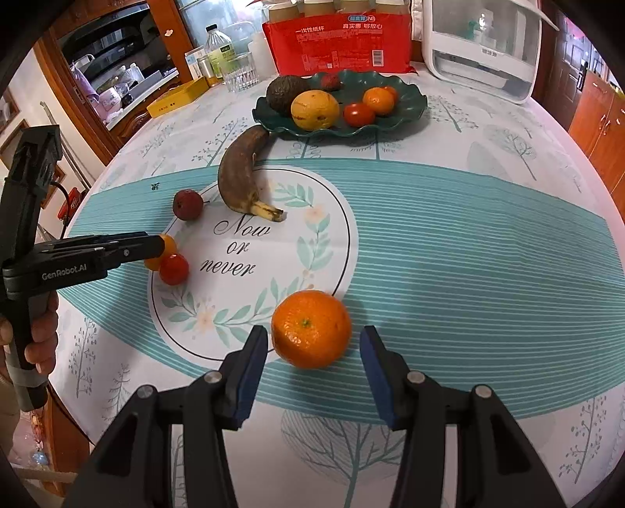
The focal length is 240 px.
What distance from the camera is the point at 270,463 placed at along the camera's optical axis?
4.51 inches

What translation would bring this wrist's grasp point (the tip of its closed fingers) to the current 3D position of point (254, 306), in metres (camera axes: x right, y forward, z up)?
(-0.044, 0.039, 0.009)

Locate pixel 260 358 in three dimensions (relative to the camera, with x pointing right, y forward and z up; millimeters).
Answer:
(-24, 103, -41)

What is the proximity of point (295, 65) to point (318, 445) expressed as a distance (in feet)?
1.920

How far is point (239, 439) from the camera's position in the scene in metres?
0.125

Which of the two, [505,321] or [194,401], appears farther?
[505,321]

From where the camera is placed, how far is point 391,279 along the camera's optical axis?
0.160 meters

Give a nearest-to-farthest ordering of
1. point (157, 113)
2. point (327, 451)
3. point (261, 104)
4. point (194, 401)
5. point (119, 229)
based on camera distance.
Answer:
point (194, 401), point (327, 451), point (119, 229), point (261, 104), point (157, 113)

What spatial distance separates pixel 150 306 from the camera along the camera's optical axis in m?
0.184

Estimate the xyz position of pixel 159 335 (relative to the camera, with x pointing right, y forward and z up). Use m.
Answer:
(-0.132, 0.168, -0.058)

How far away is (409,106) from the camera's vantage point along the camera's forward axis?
23.6 centimetres

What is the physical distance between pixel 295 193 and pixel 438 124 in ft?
0.726

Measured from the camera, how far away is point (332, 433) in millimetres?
120

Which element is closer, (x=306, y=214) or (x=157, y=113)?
(x=306, y=214)

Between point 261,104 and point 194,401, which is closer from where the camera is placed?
point 194,401

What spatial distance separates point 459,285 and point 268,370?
0.477ft

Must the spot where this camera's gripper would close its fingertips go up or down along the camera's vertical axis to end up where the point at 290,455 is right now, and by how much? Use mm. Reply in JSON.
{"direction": "down", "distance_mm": 81}

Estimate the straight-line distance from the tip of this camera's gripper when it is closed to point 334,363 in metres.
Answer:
0.029

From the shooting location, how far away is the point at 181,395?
70mm

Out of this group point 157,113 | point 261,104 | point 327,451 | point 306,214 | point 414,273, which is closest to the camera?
point 327,451

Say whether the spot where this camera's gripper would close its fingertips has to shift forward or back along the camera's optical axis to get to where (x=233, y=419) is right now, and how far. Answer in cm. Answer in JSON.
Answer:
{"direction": "back", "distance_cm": 6.6}

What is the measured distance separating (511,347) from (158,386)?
0.272 metres

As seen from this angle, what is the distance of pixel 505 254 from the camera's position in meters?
0.151

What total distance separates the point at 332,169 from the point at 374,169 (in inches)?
1.62

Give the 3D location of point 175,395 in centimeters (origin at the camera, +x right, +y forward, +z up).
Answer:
(-5.2, 6.9, -4.7)

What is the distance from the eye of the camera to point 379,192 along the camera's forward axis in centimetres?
19.8

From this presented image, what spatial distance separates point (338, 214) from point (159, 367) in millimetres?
199
